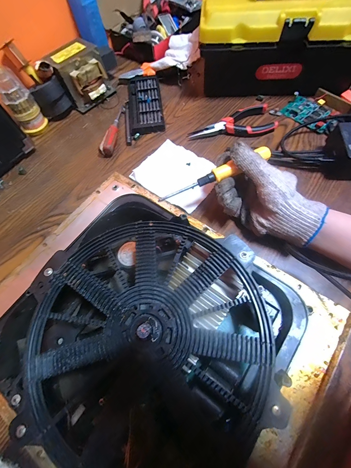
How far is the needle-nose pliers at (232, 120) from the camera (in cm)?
40.5
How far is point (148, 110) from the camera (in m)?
0.44
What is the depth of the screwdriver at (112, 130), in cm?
41.9
